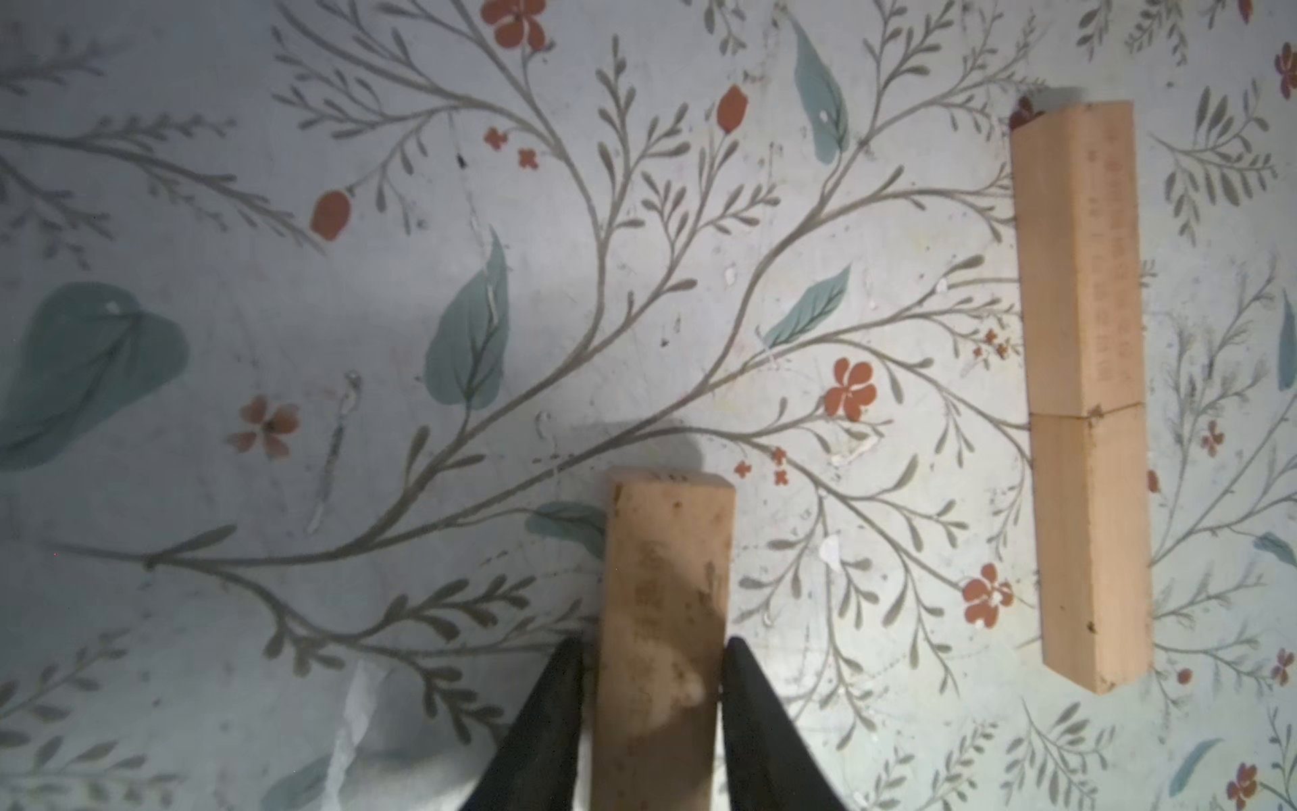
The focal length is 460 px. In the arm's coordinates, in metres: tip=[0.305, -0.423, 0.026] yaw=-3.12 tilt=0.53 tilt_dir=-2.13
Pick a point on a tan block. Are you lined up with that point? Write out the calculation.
Tan block: at (1074, 150)
Spot straight below the gripper: (648, 661)
Error right in the image ≈ 0.106 m
Error up in the image ≈ 0.108 m
Image right, in the arm's axes = (cos(yaw), sin(yaw)) = (cos(-3.12), sin(-3.12)) = (-1.000, -0.022)
Image up, in the arm's axes = (-sin(yaw), cos(yaw)) = (0.022, -1.000)
Move = error right × image right + error up × image up = 0.106 × (-1.000, -0.022) + 0.108 × (0.022, -1.000) = (-0.104, -0.110) m
Goal = tip + move = (0.305, -0.423) + (-0.104, -0.110) = (0.201, -0.533) m
Length of the move = √((-0.104)² + (-0.110)²) = 0.151 m
Lined up (within 0.02 m)? 0.151 ≥ 0.02, so no
